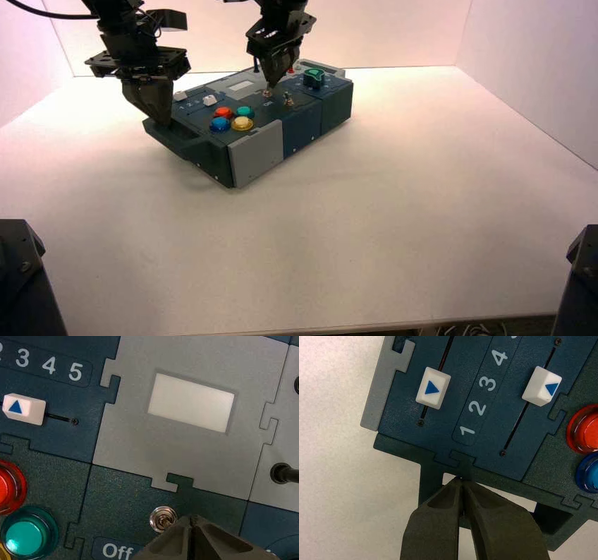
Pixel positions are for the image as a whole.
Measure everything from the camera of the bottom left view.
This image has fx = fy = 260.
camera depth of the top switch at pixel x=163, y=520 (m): 0.158
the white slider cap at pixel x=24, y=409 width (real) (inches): 0.5
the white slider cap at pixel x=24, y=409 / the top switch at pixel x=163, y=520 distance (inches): 3.9
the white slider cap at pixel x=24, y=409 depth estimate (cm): 13.3
